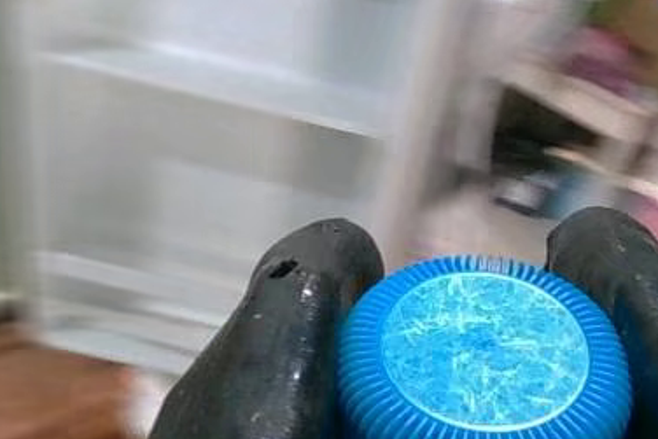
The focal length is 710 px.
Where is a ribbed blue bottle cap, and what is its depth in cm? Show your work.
Location: (483, 380)
Endpoints: (343, 416), (627, 416)
Span in pixels = 627 - 343 = 284 px
True span: about 2.7 cm
Depth = focal length * true span / span in pixels = 710 * 2.7 / 284 = 6.8 cm
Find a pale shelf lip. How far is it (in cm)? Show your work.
Location: (191, 74)
Endpoints: (87, 49), (382, 118)
Span in pixels = sqrt((382 - 87)^2 + (118 - 49)^2) = 303 px
True span: about 28.7 cm
Depth = focal length * true span / span in pixels = 710 * 28.7 / 303 = 67.3 cm
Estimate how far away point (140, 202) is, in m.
0.81
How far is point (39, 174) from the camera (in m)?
0.72
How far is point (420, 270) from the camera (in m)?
0.08
